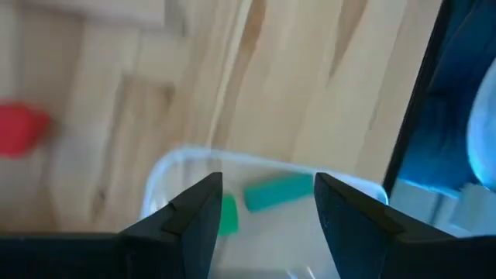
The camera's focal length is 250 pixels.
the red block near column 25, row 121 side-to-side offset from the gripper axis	left by 6.5 inches
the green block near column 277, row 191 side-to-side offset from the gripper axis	right by 0.7 inches
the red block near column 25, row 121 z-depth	6.7 inches
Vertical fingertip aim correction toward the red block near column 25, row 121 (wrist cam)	up
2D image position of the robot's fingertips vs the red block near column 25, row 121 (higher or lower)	lower
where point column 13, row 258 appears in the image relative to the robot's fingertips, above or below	below
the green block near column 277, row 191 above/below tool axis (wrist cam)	down by 3.1 inches
